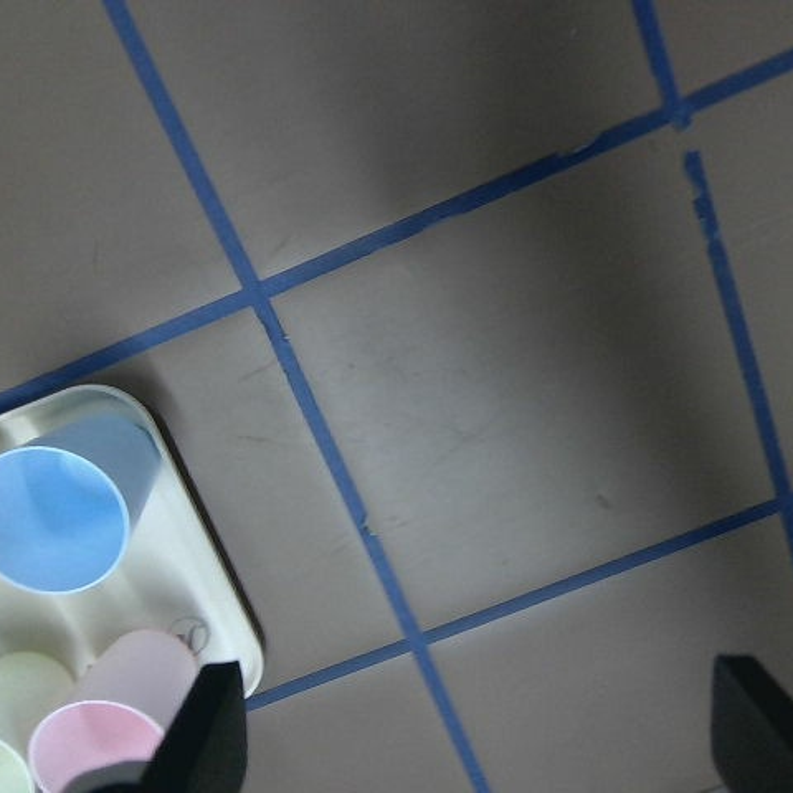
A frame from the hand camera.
would 560 mm of forward travel leave the gripper short of the cup at [55, 504] no
Gripper needs to go left or right to reach the cup at [55, 504]? left
